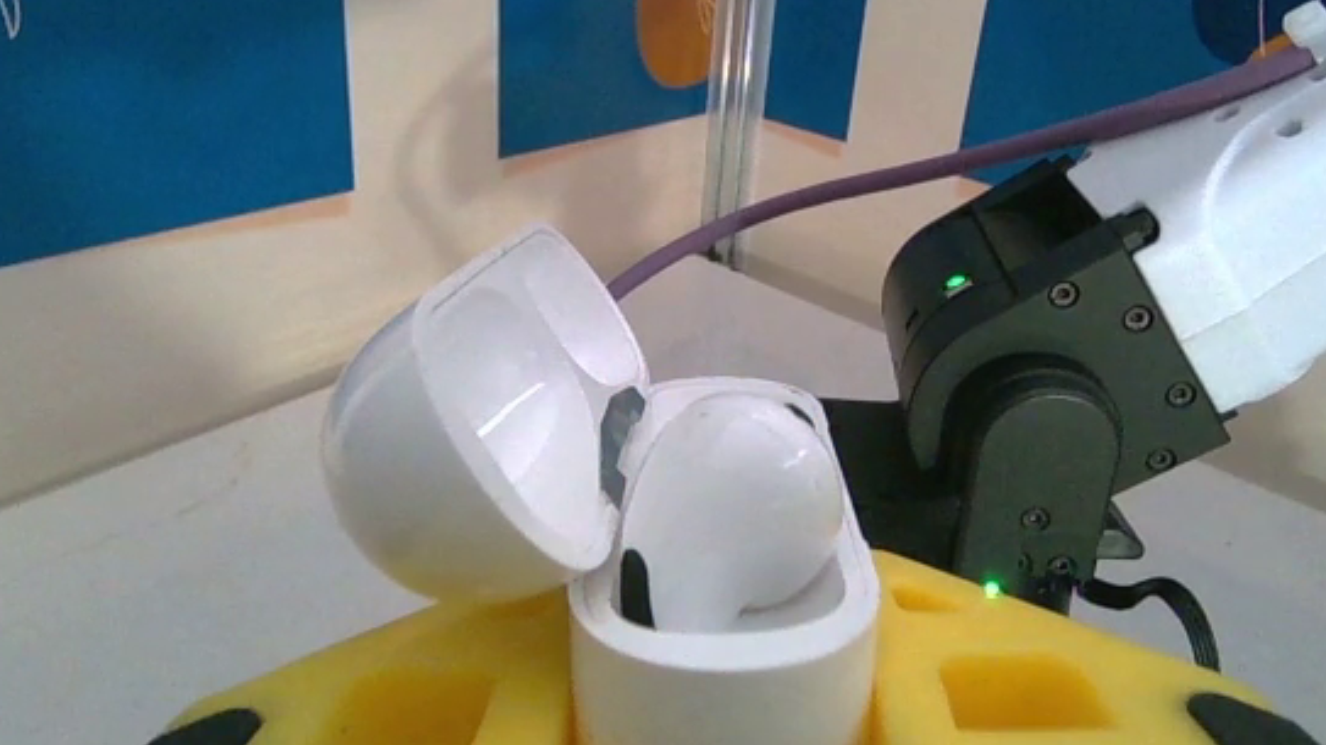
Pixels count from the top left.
**For a two-finger grasp, how wide is the white earbud seen at (736, 504)?**
Probably around 1.5 cm.

**At what distance from the camera does the charging case seen at (496, 416) appear?**
Somewhere near 6.1 cm.

